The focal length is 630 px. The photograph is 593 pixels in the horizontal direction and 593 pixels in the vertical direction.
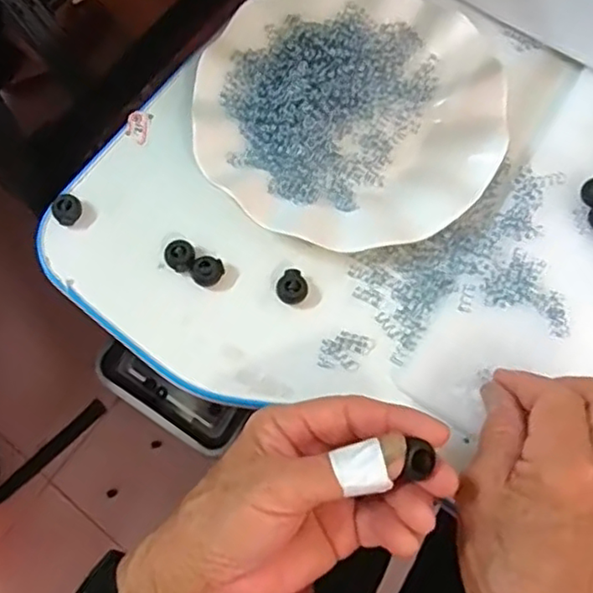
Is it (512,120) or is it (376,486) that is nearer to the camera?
(376,486)

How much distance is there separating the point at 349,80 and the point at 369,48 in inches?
1.13

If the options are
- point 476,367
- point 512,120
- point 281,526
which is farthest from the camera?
point 512,120

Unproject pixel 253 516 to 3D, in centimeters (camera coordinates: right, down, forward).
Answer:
(-2.0, 9.6, 28.2)

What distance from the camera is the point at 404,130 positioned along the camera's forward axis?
16.01 inches

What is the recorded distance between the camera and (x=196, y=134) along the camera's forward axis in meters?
0.373

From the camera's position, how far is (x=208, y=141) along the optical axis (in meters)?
0.376

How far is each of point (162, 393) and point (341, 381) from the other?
0.653 m

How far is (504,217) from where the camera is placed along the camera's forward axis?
1.271ft

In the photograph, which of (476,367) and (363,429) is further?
(476,367)

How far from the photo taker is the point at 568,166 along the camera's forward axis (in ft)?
1.327

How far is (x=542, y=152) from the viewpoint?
409mm

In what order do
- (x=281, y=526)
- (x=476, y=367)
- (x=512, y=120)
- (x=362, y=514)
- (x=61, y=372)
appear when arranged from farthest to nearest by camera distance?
(x=61, y=372) > (x=512, y=120) > (x=476, y=367) > (x=362, y=514) > (x=281, y=526)

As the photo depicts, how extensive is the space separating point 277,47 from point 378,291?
167mm

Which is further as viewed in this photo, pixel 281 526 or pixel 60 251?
pixel 60 251

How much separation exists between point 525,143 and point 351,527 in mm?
255

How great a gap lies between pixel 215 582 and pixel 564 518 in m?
0.151

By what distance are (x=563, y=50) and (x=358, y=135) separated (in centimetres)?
14.8

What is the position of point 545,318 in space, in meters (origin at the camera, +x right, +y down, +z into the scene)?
(0.134, 0.011, 0.371)

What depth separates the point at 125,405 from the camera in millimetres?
978

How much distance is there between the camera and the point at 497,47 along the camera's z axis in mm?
436

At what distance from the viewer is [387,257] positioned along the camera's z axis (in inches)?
15.10

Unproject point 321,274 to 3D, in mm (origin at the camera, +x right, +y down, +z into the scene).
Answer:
(13, -13, 378)
